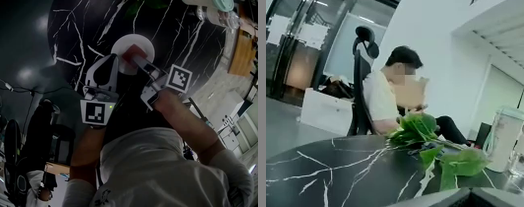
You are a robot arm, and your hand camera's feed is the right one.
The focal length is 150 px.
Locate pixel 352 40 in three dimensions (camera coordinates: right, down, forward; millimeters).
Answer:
(-908, -1219, 3138)

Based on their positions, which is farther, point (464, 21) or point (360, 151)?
point (464, 21)

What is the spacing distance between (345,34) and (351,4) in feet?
2.119

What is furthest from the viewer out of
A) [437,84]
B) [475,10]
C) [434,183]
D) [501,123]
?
[437,84]

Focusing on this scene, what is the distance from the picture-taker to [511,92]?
3.327 m

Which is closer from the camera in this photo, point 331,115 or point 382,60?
point 331,115

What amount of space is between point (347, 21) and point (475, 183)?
3.580 m

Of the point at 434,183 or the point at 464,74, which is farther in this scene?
the point at 464,74

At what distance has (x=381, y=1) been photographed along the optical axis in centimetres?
309.7

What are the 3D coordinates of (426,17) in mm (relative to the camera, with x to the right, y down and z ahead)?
(512, -1763, 2858)

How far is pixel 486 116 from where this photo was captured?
3.332 m

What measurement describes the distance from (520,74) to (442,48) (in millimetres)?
2501

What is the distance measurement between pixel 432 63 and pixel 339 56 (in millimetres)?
1863

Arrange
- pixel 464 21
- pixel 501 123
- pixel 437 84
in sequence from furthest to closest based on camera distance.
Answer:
pixel 437 84, pixel 464 21, pixel 501 123

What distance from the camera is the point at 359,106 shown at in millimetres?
947

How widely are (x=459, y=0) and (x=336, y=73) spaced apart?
299.9 cm

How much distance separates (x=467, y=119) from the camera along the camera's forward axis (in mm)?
3187

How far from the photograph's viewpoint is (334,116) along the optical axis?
2517mm

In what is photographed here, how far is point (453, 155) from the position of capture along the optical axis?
0.302 m

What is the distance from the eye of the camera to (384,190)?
21.3 cm

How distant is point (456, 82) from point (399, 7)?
193.1cm

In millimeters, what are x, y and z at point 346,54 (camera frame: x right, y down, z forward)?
(-998, -943, 3156)

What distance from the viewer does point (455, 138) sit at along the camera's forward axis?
3.750 ft
